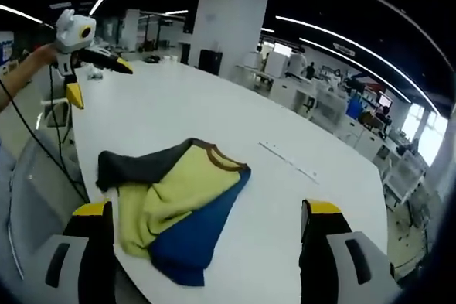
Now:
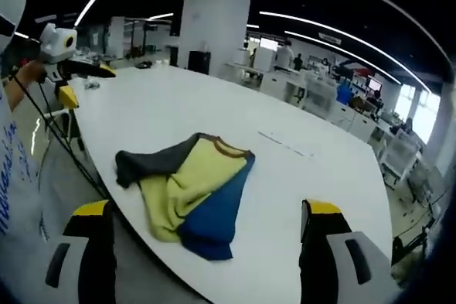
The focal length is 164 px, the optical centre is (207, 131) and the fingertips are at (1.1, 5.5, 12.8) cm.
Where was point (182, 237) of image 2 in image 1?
[152, 256]
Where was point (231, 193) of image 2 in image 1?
[216, 213]
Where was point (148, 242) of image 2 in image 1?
[117, 255]
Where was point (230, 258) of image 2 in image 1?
[202, 286]
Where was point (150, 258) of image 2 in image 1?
[120, 272]
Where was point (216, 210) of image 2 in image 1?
[195, 230]
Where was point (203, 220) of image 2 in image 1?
[178, 241]
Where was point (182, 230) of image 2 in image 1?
[152, 248]
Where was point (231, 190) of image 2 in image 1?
[217, 209]
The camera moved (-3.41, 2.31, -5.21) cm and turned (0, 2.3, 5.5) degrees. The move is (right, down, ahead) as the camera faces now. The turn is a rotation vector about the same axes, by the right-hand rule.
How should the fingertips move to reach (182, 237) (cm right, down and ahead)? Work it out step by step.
Same point in image 1: (152, 256)
Lens distortion: too large to triangulate
Depth by eye ≈ 25.8 cm
Right of the camera ≈ -4.7 cm
Down from the camera ≈ 19.9 cm
Offset = (right, down, depth) - fingertips = (-4.7, 19.9, 25.8) - (1.1, 5.5, 12.8) = (-5.8, 14.4, 13.0) cm
Between the fingers? no
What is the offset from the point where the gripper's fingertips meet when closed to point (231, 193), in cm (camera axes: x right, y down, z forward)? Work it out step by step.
Same point in image 1: (216, 213)
Lens distortion: too large to triangulate
Depth by eye ≈ 35.0 cm
Right of the camera ≈ 5.5 cm
Down from the camera ≈ 14.2 cm
Offset = (right, down, depth) - fingertips = (5.5, 14.2, 35.0) - (1.1, 5.5, 12.8) = (4.4, 8.7, 22.2) cm
Between the fingers? no
